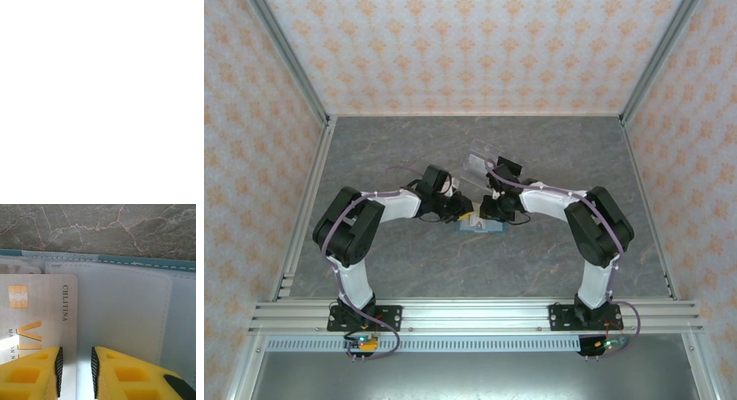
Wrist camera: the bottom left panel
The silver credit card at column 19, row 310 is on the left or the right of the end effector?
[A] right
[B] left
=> B
